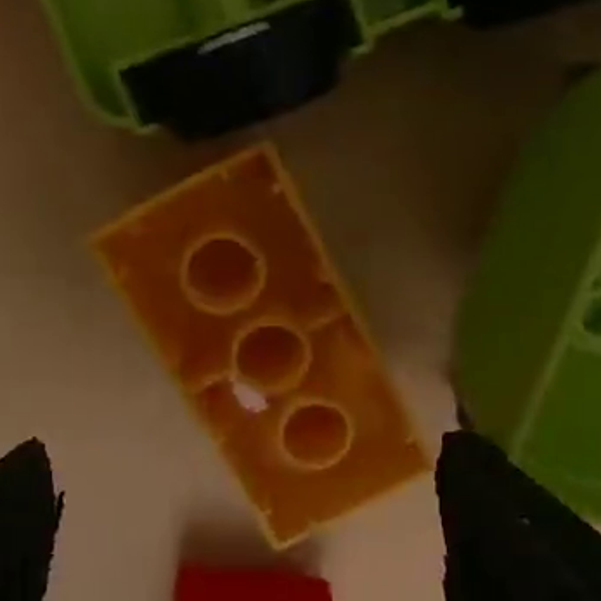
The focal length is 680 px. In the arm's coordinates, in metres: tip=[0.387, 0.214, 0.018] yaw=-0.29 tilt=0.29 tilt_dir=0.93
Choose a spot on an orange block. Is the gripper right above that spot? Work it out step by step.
Orange block: at (272, 404)
Going straight down, the gripper lands at: (238, 409)
Offset right in the image ≈ 0.005 m
Offset up in the image ≈ 0.000 m
Image right, in the arm's axes = (cos(yaw), sin(yaw)) = (cos(-0.29), sin(-0.29)) = (0.958, -0.286)
Image up, in the arm's axes = (-sin(yaw), cos(yaw)) = (0.286, 0.958)
Move = offset right · image right + offset up · image up = 0.005 · (0.958, -0.286) + 0.000 · (0.286, 0.958) = (0.005, -0.001) m
New position = tip + move = (0.387, 0.214) + (0.005, -0.001) = (0.392, 0.213) m
Length of the move = √(0.005² + (-0.001)²) = 0.005 m
Lined up (within 0.02 m)? 0.005 < 0.02, so yes
